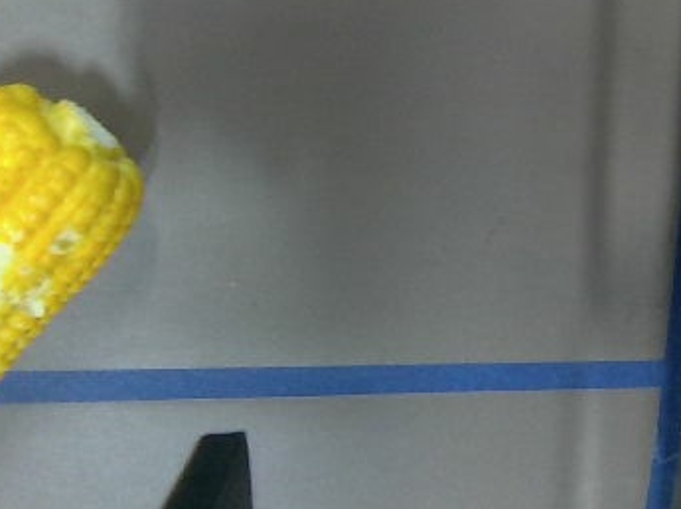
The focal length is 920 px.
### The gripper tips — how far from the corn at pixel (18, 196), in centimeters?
About 14 centimeters.

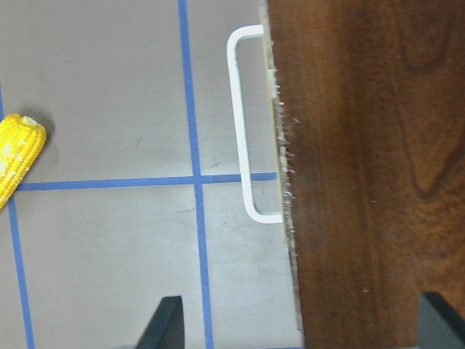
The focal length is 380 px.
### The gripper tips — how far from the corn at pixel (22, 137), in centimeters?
About 42 centimeters.

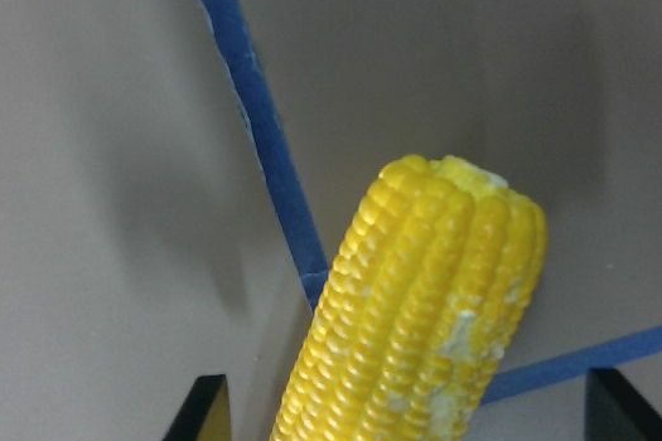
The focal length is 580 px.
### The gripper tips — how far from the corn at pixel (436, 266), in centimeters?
About 4 centimeters.

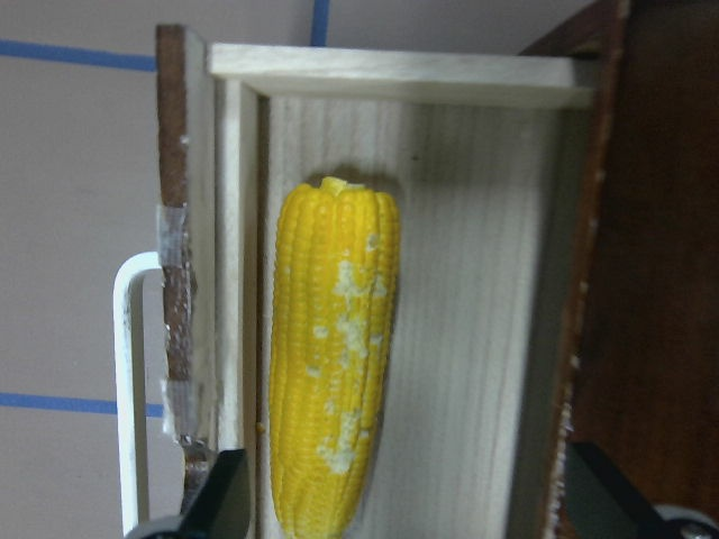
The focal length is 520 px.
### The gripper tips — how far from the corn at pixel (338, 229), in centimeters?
About 9 centimeters.

